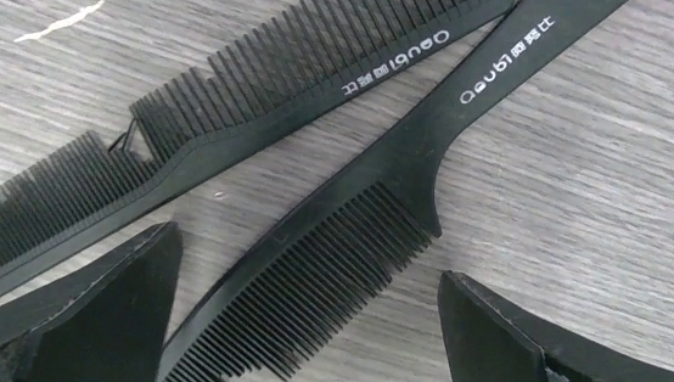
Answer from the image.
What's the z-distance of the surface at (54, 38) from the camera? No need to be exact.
139mm
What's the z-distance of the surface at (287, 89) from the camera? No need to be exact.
143mm
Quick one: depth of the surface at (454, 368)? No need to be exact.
134mm
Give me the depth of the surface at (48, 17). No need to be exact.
138mm
